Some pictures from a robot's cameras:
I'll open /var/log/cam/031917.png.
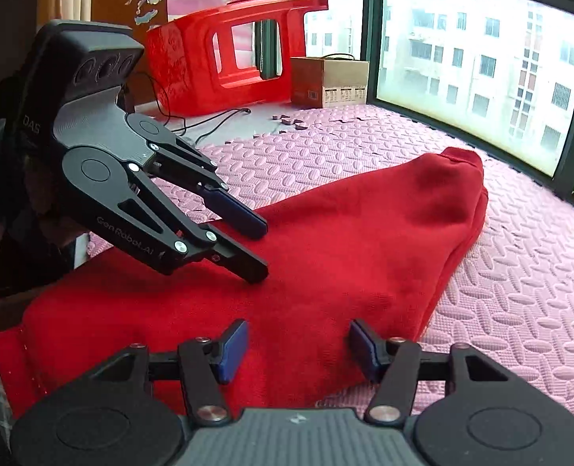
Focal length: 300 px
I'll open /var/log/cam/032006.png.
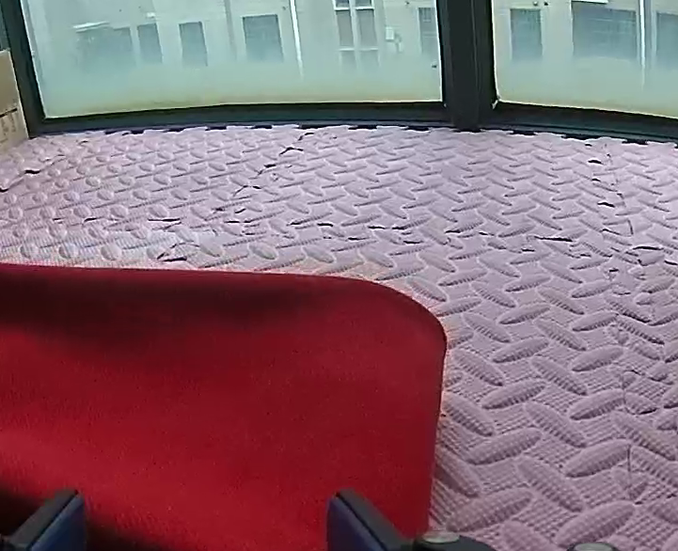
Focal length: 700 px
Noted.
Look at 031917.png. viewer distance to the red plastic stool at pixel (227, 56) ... 96.4 centimeters
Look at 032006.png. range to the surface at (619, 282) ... 39.1 centimeters
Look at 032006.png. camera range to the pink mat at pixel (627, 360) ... 31.6 centimeters
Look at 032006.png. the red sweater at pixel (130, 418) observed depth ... 21.8 centimeters
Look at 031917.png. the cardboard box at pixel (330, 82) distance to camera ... 69.6 centimeters
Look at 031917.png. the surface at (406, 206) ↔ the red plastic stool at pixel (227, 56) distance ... 100.3 centimeters
